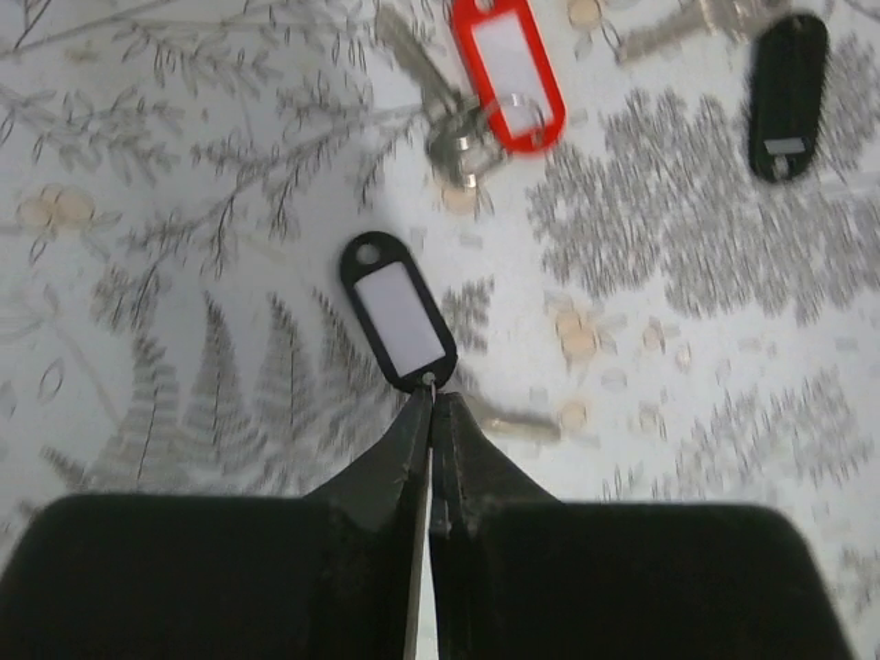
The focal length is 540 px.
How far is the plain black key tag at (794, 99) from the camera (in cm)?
16.0
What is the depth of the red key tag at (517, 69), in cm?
15.1
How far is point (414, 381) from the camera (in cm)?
16.0
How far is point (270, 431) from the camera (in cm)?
16.3
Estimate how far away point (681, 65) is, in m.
0.155
